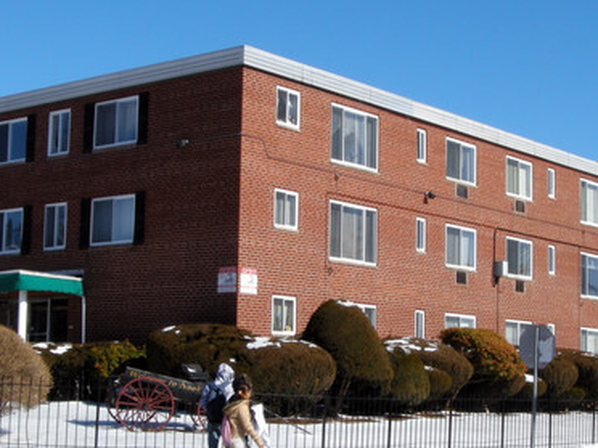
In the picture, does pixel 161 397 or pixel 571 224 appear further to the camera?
pixel 571 224

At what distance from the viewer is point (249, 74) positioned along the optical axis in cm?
2790

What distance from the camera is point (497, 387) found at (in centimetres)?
3007

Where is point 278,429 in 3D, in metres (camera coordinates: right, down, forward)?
(-0.37, 3.83, 21.87)

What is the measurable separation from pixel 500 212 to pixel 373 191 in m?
6.27

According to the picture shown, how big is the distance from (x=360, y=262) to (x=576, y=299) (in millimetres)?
11738

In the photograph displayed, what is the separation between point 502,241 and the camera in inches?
1409

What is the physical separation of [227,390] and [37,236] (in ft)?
56.5

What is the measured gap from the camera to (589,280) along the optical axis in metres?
40.2

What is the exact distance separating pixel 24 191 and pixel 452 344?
12387 millimetres

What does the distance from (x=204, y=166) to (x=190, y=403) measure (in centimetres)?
775

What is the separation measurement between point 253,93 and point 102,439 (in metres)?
10.5

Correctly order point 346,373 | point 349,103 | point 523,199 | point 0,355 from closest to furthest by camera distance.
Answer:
point 0,355
point 346,373
point 349,103
point 523,199

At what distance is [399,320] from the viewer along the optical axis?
31537 mm

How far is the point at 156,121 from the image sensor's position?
1168 inches

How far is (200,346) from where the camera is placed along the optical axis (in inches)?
965

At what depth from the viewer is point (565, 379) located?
32.0m

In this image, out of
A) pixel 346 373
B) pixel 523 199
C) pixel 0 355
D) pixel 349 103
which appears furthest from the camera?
pixel 523 199

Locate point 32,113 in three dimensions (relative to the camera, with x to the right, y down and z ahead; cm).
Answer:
(-728, -304, 3260)

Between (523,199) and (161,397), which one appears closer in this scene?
(161,397)

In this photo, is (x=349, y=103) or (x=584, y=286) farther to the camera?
(x=584, y=286)

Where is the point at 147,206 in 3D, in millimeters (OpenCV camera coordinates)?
(-3797, -443, 29619)

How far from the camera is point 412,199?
32.4 m
